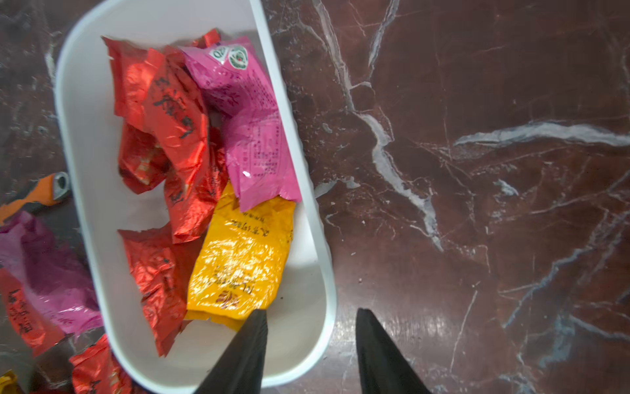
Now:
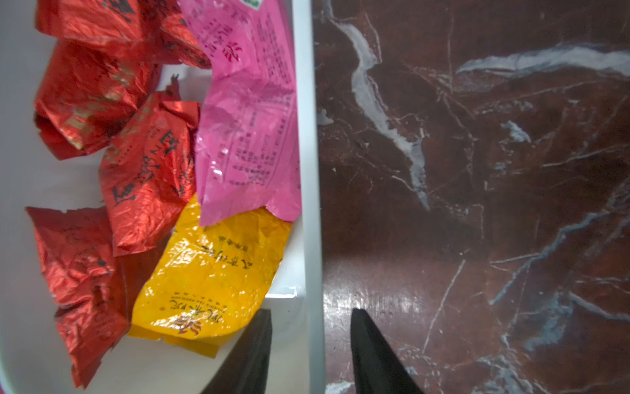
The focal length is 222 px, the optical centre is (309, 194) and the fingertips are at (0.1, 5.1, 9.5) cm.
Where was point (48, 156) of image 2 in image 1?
[128, 195]
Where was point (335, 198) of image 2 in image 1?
[365, 244]
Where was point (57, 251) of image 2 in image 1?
[138, 254]
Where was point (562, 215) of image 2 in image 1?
[553, 252]
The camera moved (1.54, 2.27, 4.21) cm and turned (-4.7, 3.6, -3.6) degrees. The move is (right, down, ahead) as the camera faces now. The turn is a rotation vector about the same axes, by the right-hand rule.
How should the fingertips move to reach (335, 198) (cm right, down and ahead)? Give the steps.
Match in image 1: (365, 244)
Lens distortion: small, but non-square pixels can throw off triangulation
Depth ~ 14.0 cm
Right of the camera = (x - centre x) * depth / focal length = (335 - 309) * 14.0 / 222 = 1.6 cm
Down from the camera = (y - centre y) * depth / focal length = (198 - 194) * 14.0 / 222 = 0.3 cm
From the fingertips = (right, down, depth) - fingertips = (1.6, 0.3, 14.0) - (0.1, 5.1, 9.5) = (1.5, -4.8, 4.5) cm
Would closing now pinch that exact spot? no
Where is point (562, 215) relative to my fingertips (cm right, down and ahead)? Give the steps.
Match in image 1: (553, 252)
Lens distortion: small
Corrected for the turn = (553, 252) rotated by (4.7, -3.6, 3.6) degrees = (517, 243)
Disparity in x = 517 - 562 = -45 px
Pixels from centre = 517 - 309 = 208 px
Depth = (focal length * move right - pixels from centre * move ahead) / disparity = (222 * 1.54 - 208 * 4.21) / (-45) = (341.88 - 875.68) / (-45) = -533.8 / (-45) = 11.9 cm
Right of the camera = (x - centre x) * depth / focal length = (562 - 309) * 11.9 / 222 = 13.6 cm
Down from the camera = (y - centre y) * depth / focal length = (215 - 194) * 11.9 / 222 = 1.1 cm
From the fingertips = (right, down, depth) - fingertips = (13.6, 1.1, 11.9) - (0.1, 5.1, 9.5) = (13.5, -4.0, 2.4) cm
Would closing now pinch that exact spot? no
